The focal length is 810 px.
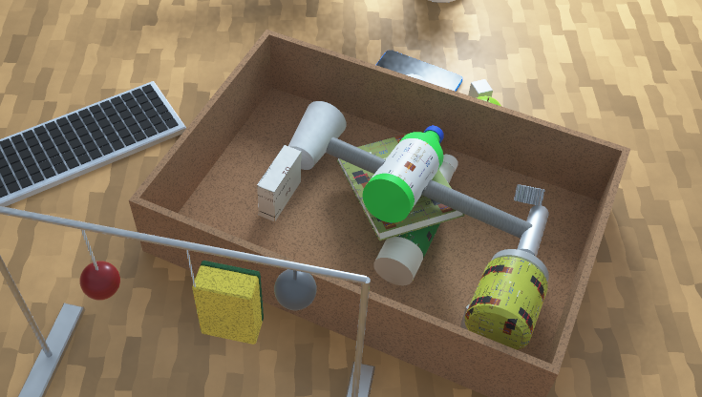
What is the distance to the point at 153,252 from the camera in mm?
1180

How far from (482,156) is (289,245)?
1.158 ft

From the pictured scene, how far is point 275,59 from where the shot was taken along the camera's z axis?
53.51 inches

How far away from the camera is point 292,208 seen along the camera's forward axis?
49.15 inches

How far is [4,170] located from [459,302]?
72.9 cm

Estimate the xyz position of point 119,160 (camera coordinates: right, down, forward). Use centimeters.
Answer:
(-37.2, -6.1, 129.9)

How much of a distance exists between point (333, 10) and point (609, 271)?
71.7 cm

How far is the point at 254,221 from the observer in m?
1.23

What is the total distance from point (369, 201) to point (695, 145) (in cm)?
61.8

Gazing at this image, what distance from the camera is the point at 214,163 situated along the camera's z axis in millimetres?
1298

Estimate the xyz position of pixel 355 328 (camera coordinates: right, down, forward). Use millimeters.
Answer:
(6, 175, 1088)

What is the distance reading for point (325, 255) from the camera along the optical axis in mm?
1196

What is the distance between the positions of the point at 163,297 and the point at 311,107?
0.38 m

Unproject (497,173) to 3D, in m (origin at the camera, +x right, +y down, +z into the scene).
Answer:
(0.235, -0.041, 1.309)

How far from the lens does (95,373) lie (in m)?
1.07

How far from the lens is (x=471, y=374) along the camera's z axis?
3.432 ft

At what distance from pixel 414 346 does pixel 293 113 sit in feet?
1.64

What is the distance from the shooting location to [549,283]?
46.47 inches
